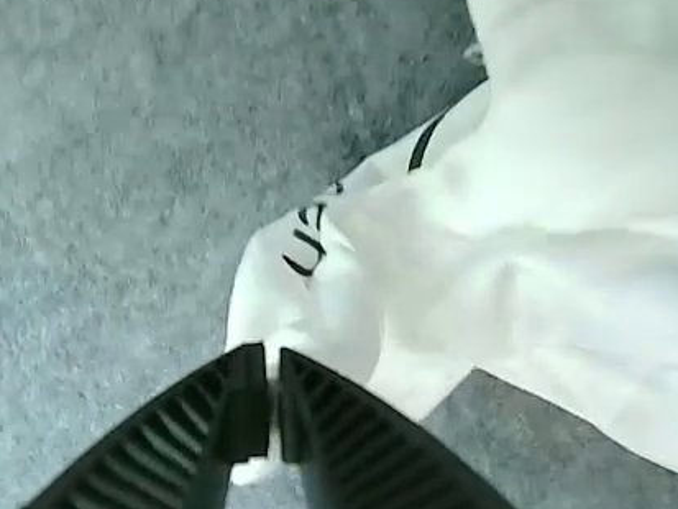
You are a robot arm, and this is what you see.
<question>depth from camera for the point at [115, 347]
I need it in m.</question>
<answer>approximately 0.289 meters</answer>
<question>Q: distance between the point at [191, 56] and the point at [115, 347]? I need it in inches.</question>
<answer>approximately 4.6 inches</answer>
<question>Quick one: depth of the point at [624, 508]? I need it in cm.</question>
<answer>approximately 23.6 centimeters</answer>
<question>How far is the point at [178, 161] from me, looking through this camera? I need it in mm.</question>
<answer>approximately 269 millimeters</answer>
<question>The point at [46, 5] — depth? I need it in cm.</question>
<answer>approximately 27.6 centimeters</answer>
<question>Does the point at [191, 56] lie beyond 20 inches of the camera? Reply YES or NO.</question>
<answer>NO</answer>
